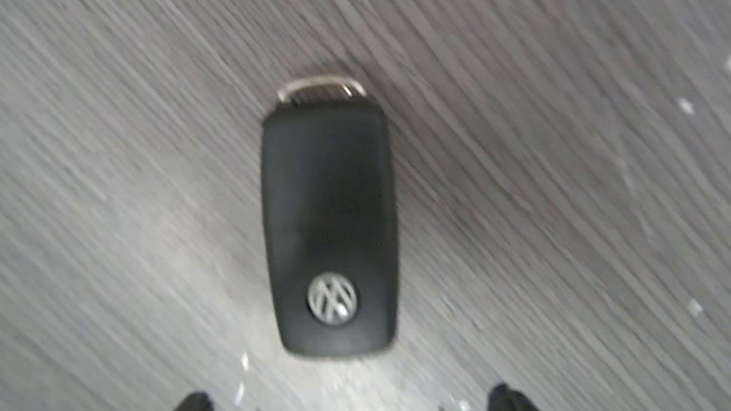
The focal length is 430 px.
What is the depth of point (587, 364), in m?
0.128
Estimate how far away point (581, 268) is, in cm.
12.2
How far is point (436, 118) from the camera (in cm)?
11.5
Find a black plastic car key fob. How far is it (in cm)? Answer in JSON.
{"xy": [328, 183], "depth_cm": 10.3}
